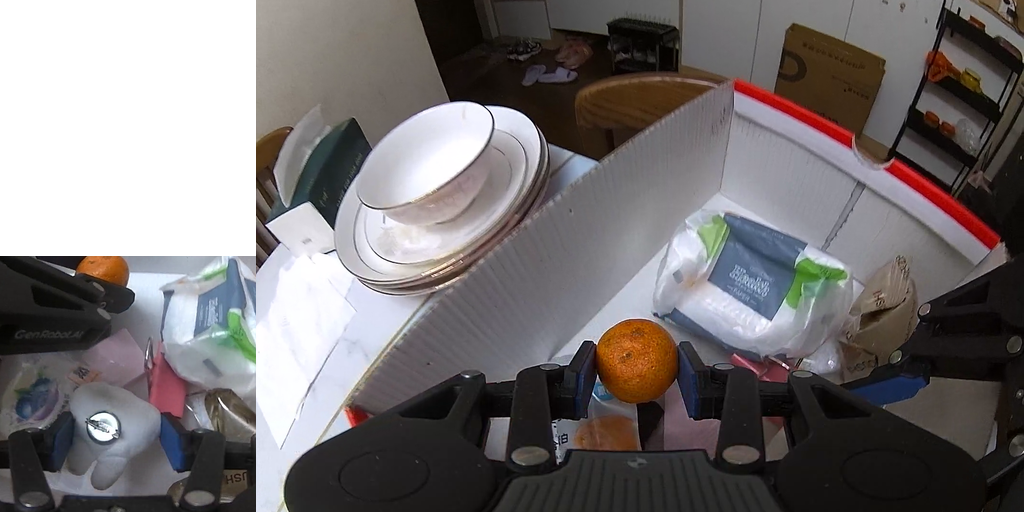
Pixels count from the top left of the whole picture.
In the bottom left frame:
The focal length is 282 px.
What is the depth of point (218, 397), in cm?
13.6
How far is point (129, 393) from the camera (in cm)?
14.1
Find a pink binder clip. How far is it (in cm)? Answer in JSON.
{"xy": [164, 386], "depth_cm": 17.7}
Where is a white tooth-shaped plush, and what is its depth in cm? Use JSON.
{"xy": [113, 435], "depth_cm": 12.4}
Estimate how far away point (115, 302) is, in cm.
16.5
